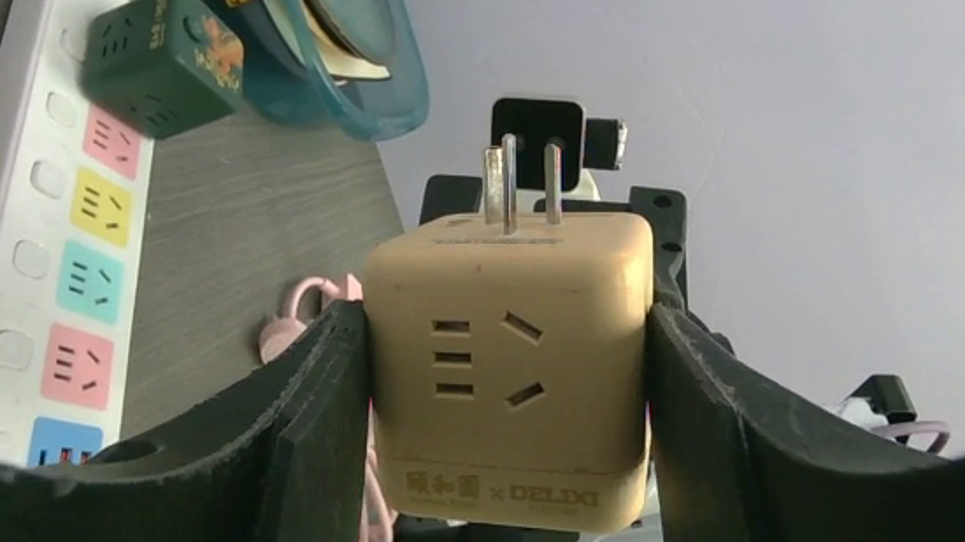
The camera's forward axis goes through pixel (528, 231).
Report x, y, z in meters for the white power strip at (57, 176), relative to the camera, with axes x right, y down, z forward.
(-0.222, -0.026, 0.322)
Tell me the coordinates of the dark cube plug in the camera's frame of reference, where the axes are x right, y down, z forward, in meters.
(-0.185, -0.082, 0.345)
